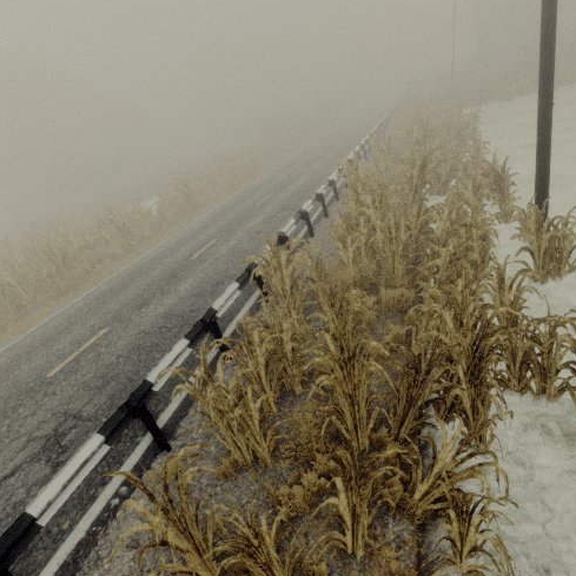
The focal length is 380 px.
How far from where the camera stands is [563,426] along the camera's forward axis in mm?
4505

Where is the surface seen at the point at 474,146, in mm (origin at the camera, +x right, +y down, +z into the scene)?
(6597, -4986, 13226)

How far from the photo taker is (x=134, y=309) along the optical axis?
1006 centimetres

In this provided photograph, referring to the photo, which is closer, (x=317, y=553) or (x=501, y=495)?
(x=317, y=553)

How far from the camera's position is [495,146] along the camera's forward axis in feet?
63.4

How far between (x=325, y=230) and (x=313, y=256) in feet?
6.76

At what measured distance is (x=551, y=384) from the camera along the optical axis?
14.4 ft

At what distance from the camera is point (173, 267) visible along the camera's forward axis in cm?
1244

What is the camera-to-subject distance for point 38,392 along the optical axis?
7476 mm

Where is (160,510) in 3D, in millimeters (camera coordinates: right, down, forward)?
(-1055, 1857, 3135)

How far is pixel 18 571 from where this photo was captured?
4.15m

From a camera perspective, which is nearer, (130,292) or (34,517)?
(34,517)

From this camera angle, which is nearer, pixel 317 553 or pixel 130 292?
pixel 317 553

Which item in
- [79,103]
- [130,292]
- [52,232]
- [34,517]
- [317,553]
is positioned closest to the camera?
[317,553]

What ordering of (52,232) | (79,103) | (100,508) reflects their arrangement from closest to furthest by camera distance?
1. (100,508)
2. (52,232)
3. (79,103)

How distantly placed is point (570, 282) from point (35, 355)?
38.9 ft

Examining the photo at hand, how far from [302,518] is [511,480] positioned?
240cm

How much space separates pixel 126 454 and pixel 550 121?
10.1 metres

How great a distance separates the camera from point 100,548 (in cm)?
427
